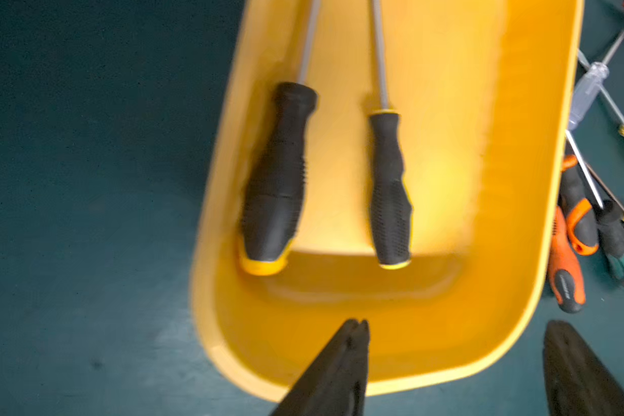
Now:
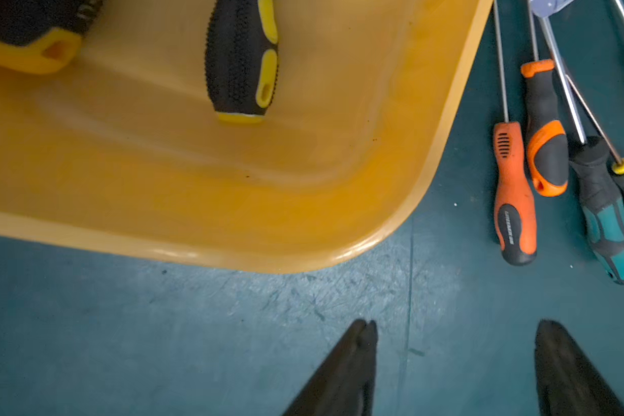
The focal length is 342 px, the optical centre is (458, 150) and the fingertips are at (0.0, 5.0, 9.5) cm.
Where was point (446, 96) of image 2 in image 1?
[544, 216]
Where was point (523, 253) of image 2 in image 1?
[577, 303]
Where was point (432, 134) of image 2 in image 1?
[539, 243]
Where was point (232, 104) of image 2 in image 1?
[397, 258]
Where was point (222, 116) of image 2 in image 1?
[387, 267]
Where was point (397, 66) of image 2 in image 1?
[478, 188]
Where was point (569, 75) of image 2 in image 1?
[585, 161]
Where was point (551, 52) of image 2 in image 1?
[573, 149]
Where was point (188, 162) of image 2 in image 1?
[361, 303]
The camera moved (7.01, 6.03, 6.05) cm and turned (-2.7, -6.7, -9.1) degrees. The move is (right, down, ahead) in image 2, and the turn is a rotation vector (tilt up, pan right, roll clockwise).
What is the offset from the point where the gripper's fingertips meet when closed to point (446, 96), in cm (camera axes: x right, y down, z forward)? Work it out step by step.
In image 1: (544, 216)
Lens distortion: small, but non-square pixels can throw off triangulation
Depth by eye ≈ 13.1 cm
Right of the camera ≈ -0.5 cm
Down from the camera ≈ -1.9 cm
Offset = (right, down, depth) − fingertips = (-0.5, -1.9, 13.1) − (0.0, 5.0, 9.5) = (-0.5, -6.9, 3.6) cm
Would closing now pinch that exact spot? no
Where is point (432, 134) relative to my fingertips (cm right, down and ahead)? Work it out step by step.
In image 1: (539, 243)
Lens distortion: small
With the camera's turn undone = (539, 243) rotated by (2.7, 6.7, 9.1) degrees = (566, 244)
Parallax in x = 566 − 432 = 134 px
Pixels from centre = 566 − 458 = 108 px
Depth = (focal length × move right − pixels from centre × move ahead) / parallax = (342 × 7.01 − 108 × 6.05) / 134 = (2397.42 − 653.4) / 134 = 1744.02 / 134 = 13.0 cm
Right of the camera = (x − centre x) × depth / focal length = (432 − 458) × 13.0 / 342 = -1.0 cm
Down from the camera = (y − centre y) × depth / focal length = (134 − 150) × 13.0 / 342 = -0.6 cm
Offset = (right, down, depth) − fingertips = (-1.0, -0.6, 13.0) − (0.0, 5.0, 9.5) = (-1.0, -5.6, 3.5) cm
Would closing now pinch that exact spot? no
